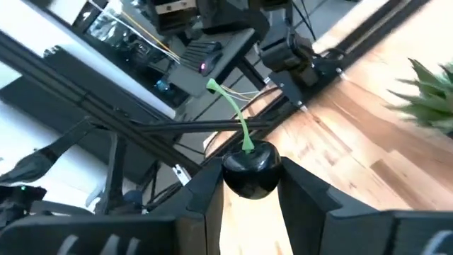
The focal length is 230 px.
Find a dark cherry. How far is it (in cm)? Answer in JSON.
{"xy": [250, 168], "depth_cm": 9.3}
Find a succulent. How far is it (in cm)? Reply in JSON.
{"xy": [432, 99], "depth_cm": 24.9}
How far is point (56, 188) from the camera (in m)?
1.886
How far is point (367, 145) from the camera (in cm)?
37.6
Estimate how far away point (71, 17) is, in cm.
279.5
